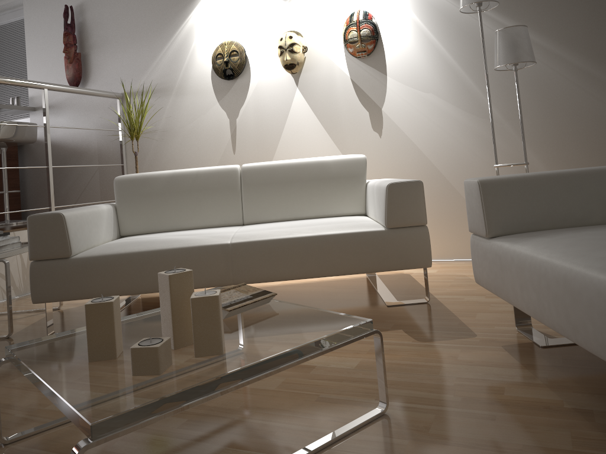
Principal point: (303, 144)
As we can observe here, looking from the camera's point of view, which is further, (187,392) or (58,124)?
(58,124)

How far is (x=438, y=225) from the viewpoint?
3.41 meters

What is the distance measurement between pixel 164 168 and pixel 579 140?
122 inches

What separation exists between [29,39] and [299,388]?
471 cm

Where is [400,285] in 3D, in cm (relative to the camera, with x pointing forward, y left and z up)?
(282, -53, -77)

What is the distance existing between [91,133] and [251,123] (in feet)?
5.47

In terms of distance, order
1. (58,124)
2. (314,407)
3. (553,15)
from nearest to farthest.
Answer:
(314,407), (553,15), (58,124)

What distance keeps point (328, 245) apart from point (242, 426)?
1.00 meters

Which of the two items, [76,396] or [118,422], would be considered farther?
[76,396]

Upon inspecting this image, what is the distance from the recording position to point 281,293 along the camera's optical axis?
287cm

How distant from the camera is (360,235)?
7.51ft

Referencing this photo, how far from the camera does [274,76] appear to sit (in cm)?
393

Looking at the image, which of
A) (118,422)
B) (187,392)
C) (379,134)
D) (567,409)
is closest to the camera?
(118,422)

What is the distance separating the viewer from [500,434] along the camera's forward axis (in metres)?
1.22

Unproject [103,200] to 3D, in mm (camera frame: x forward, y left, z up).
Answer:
(4621, 1781, -499)

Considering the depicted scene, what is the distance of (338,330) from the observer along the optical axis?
4.28ft

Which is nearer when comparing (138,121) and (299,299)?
(299,299)

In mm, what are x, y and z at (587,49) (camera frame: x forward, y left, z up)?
(3069, -1684, 559)

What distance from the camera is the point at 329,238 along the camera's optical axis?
2.29m

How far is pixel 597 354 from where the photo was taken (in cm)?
114

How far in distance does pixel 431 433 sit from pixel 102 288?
156 cm

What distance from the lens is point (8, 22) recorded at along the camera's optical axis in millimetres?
5384

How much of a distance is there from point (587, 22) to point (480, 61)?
25.0 inches
